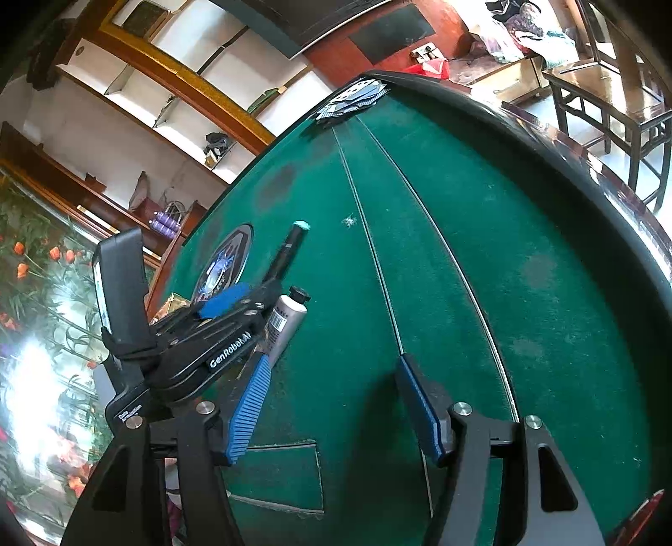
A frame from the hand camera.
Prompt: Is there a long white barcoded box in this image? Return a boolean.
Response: False

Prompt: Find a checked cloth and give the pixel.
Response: Can't see any checked cloth

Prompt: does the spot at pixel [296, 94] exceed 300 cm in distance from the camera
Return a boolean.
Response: False

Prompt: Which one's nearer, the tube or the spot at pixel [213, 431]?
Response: The spot at pixel [213, 431]

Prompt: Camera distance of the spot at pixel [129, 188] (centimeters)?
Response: About 144.1 cm

